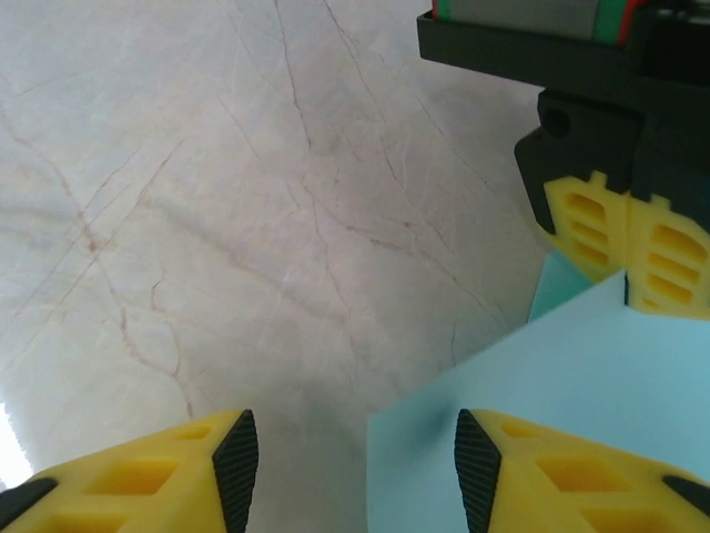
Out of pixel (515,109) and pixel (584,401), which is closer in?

pixel (584,401)

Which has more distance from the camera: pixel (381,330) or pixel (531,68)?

pixel (381,330)

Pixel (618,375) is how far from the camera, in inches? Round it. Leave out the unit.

5

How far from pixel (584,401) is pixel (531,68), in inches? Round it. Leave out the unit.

4

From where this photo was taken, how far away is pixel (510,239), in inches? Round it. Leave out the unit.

6

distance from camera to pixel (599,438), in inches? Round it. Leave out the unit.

5

